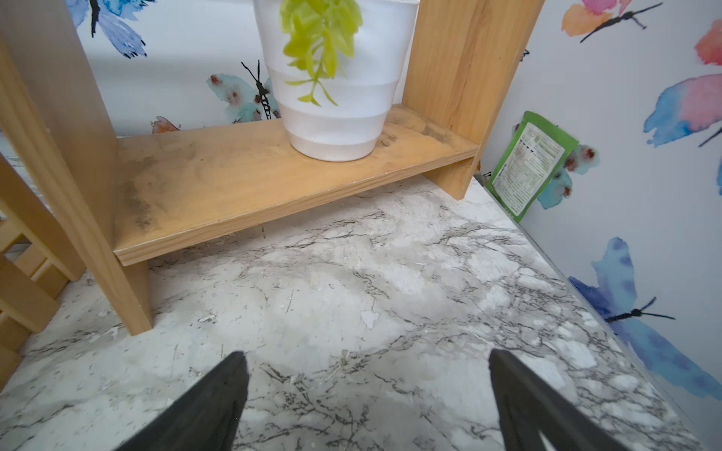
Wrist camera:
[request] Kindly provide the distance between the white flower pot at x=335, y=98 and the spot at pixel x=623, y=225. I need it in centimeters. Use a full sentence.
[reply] The distance separating the white flower pot at x=335, y=98 and the spot at pixel x=623, y=225 is roughly 32.6 centimetres.
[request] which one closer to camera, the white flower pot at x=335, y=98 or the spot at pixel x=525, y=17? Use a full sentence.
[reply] Looking at the white flower pot at x=335, y=98 and the spot at pixel x=525, y=17, what sits nearer the lens is the white flower pot at x=335, y=98.
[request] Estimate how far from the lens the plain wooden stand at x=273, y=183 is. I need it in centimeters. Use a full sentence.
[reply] From the viewpoint of this photo, the plain wooden stand at x=273, y=183 is 20.5 centimetres away.
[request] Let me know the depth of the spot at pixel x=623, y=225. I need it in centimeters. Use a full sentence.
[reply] The spot at pixel x=623, y=225 appears at a camera distance of 27.3 centimetres.
